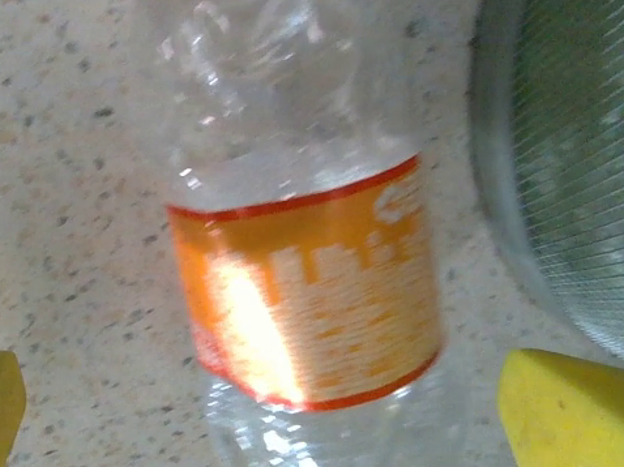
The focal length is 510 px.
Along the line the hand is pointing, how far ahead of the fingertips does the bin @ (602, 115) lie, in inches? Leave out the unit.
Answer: 2.1
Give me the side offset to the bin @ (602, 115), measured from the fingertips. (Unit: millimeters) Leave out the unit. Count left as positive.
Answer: -87
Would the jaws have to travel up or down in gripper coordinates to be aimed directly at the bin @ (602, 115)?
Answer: up
